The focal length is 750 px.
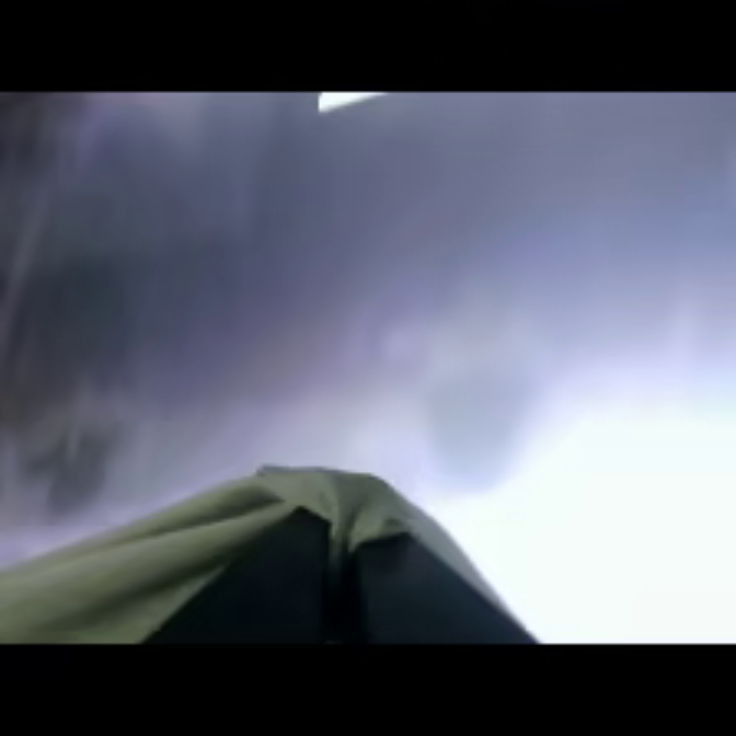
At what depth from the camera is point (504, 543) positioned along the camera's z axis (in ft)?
1.454

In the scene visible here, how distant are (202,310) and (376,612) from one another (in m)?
0.337

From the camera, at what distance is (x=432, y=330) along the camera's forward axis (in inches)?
16.79

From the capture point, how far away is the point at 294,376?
431 mm

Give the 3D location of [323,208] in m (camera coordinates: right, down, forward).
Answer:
(0.002, -0.111, 0.417)

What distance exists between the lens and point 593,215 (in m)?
0.415

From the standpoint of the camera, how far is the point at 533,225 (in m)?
0.417

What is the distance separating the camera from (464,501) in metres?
0.440

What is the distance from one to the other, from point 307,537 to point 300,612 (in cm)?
2.7

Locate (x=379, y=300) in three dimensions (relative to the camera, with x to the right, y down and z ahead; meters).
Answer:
(0.034, -0.061, 0.424)

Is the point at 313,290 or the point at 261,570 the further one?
the point at 313,290

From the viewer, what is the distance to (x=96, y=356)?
16.97 inches

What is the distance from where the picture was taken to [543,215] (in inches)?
16.37

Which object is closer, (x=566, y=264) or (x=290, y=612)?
(x=290, y=612)

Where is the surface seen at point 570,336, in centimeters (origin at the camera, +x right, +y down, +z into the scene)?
(14.1, -4.1, 42.5)

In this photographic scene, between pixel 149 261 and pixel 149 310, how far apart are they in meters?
0.027

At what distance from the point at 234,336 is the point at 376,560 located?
31.4 centimetres

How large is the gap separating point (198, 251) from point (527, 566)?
0.865ft

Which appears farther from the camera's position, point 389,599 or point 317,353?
point 317,353

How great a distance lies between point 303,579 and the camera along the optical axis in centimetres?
11.9

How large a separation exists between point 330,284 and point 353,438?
89 millimetres
